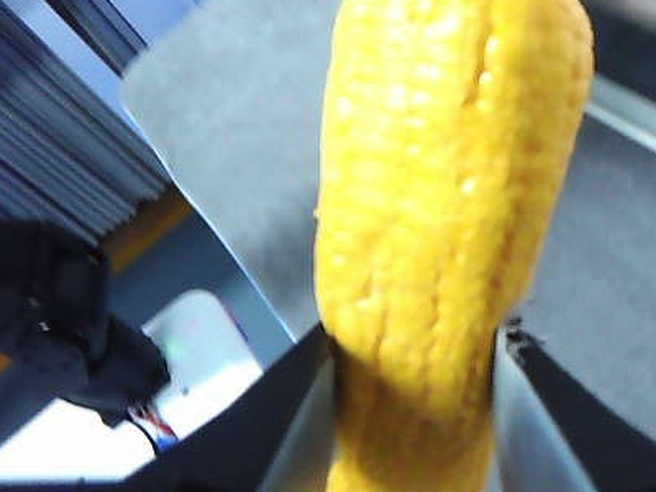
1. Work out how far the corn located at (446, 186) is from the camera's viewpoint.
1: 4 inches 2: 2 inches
1
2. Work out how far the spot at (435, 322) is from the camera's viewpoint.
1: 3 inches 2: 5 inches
2
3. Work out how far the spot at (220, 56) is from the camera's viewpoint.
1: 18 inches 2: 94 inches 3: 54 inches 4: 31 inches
4
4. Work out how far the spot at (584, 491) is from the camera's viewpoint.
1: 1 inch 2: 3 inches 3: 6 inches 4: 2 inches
2
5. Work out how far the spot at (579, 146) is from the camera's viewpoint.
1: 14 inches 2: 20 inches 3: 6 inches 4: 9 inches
2
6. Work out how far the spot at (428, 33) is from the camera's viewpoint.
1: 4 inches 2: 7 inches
1
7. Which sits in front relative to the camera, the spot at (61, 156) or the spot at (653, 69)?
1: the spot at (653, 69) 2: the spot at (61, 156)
1
